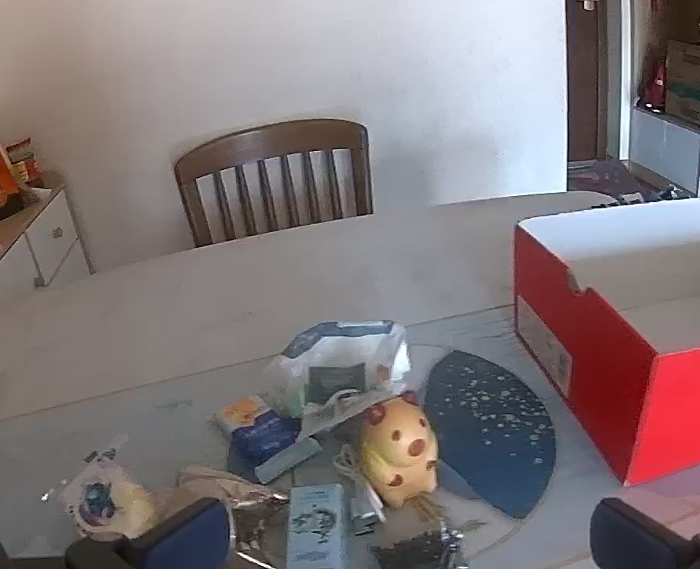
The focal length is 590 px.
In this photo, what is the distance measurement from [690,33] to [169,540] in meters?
3.254

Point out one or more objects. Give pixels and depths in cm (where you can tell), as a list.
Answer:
- dark clear-wrapped sachet (421, 566)
- yellow toy pig (399, 452): 33.4 cm
- pale blue carton (317, 544): 30.7 cm
- white plastic bag (339, 361): 44.0 cm
- blue tissue pack (262, 436): 42.7 cm
- worktop (127, 318): 66.2 cm

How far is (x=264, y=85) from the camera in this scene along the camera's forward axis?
133.6cm

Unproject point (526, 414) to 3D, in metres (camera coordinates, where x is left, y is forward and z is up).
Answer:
(-0.134, 0.426, -0.098)

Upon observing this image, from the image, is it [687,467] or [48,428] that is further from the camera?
[48,428]

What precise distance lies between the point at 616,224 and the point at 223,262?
483 millimetres

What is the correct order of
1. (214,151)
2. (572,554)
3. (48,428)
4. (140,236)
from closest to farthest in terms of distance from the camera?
1. (572,554)
2. (48,428)
3. (214,151)
4. (140,236)

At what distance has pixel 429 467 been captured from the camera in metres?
0.359

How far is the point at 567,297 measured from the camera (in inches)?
15.73

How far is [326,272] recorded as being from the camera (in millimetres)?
684

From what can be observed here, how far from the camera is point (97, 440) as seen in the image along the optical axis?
0.470m

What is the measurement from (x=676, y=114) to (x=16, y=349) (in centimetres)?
297.7

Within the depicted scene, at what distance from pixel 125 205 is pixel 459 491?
125.9 cm

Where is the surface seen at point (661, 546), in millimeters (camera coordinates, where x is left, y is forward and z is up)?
(-54, 84, -45)

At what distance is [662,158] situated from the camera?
2.789 meters

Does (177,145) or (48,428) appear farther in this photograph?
(177,145)

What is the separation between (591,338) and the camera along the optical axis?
37.0cm

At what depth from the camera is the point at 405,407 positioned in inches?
13.46
